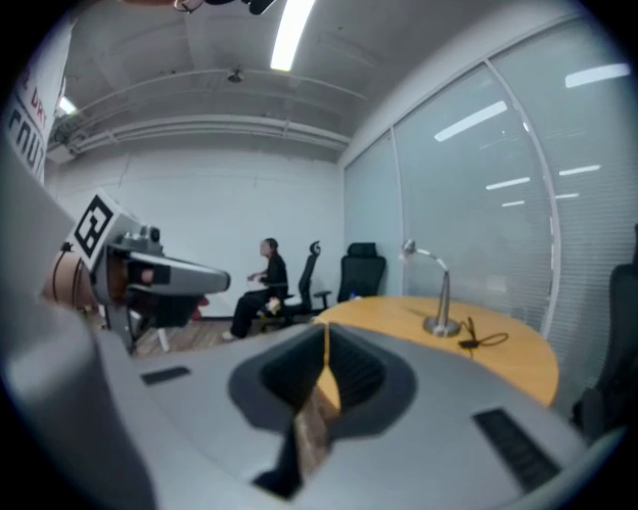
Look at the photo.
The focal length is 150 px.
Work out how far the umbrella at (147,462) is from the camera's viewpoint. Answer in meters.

no umbrella visible

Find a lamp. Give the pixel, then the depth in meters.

(443,311), 0.49 metres

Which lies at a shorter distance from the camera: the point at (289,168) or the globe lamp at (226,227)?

not in this picture

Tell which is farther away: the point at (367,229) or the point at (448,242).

point at (367,229)

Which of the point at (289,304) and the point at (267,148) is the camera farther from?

point at (267,148)

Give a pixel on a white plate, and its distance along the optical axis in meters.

not in the image

